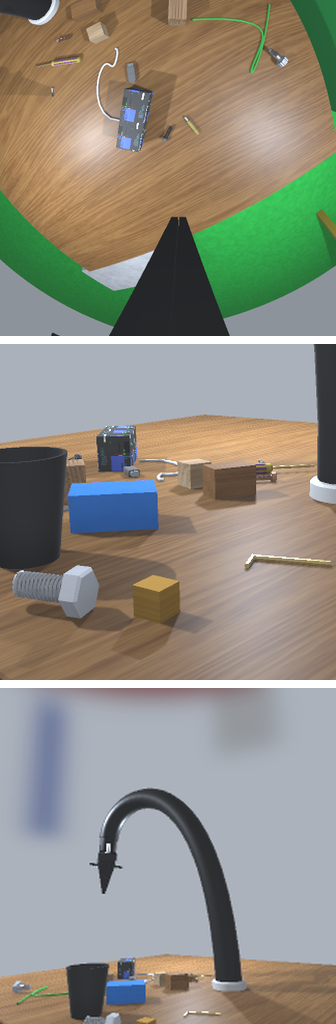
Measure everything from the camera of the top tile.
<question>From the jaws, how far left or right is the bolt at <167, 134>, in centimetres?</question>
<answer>Just about 3.7 centimetres left.</answer>
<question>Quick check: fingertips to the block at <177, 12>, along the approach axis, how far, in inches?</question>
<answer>9.5 inches forward.</answer>
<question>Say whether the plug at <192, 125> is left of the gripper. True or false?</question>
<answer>false</answer>
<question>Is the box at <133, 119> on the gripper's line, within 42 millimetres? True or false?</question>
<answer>false</answer>
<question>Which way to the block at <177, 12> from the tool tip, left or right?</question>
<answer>left</answer>
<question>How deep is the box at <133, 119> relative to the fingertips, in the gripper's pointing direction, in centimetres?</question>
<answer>The box at <133, 119>: 22.6 centimetres.</answer>
